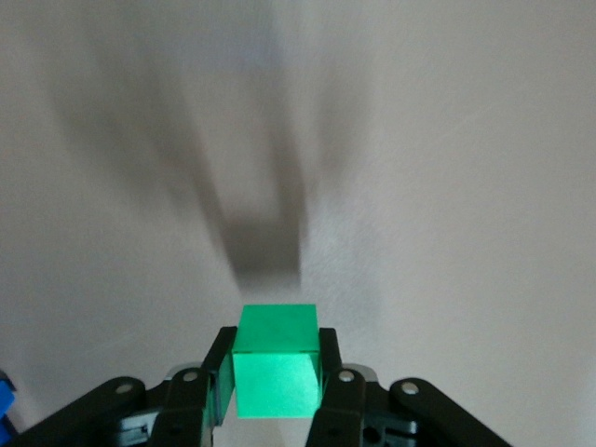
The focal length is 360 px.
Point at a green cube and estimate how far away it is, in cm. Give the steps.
Location: (276, 353)
Opposite edges: (277, 304), (277, 417)
Apparent span = 417 - 304 = 113 px
Actual span ≈ 4.6 cm
Depth = focal length × actual span / apparent span = 360 × 4.6 / 113 = 14.7 cm
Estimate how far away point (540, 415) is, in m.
0.27
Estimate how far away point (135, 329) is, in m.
0.22
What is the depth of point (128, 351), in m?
0.23
